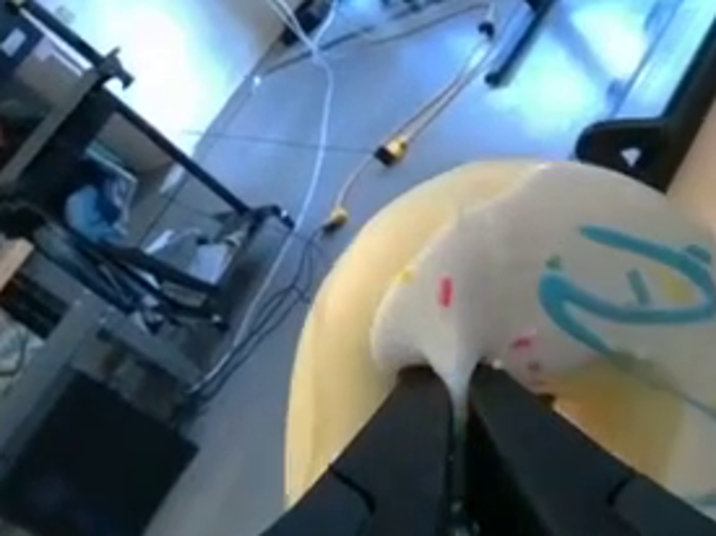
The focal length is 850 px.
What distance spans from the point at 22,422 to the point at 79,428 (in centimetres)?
19.2

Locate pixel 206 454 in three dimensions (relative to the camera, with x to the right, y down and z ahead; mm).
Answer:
(-562, 694, 3161)

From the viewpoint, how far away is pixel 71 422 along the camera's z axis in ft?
9.864

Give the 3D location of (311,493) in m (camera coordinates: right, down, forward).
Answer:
(-0.004, 0.019, 0.071)

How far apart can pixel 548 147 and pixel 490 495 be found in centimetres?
279.4

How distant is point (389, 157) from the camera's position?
144.25 inches

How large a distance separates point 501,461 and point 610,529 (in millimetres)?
17

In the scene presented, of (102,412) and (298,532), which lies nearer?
(298,532)

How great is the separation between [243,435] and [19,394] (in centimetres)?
83.0

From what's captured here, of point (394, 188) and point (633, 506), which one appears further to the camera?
point (394, 188)

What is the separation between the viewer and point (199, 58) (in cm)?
534.3

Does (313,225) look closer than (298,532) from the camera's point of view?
No

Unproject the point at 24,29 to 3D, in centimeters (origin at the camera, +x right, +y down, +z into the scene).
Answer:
(-134.4, -96.2, 341.7)

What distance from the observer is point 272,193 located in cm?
443.8

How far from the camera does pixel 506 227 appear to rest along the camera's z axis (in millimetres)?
113

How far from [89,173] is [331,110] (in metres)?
1.505

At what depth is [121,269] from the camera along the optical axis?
3.647 meters

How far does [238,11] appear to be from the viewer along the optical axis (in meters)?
5.426

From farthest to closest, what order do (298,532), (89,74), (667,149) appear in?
(89,74)
(667,149)
(298,532)

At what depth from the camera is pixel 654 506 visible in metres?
0.068

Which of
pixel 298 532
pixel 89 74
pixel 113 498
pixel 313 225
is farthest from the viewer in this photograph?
pixel 313 225

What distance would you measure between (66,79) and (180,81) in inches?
72.10

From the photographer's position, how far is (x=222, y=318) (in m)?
3.863
